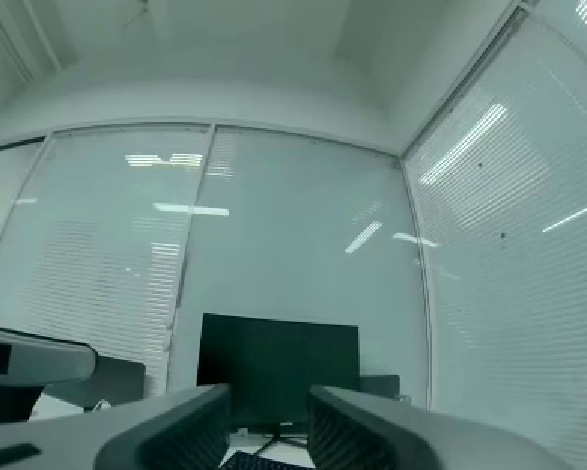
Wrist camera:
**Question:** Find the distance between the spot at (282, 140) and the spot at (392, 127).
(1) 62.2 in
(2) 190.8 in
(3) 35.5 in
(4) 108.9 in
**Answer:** (3)

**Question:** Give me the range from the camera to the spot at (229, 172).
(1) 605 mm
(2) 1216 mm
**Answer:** (2)

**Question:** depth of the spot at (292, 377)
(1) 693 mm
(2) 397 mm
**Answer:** (1)

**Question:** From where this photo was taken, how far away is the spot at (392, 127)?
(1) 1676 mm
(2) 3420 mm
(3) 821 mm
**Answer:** (1)

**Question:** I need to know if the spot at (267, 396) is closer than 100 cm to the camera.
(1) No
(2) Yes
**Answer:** (2)

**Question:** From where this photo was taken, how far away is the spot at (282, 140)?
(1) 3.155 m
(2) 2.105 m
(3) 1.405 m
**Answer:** (3)

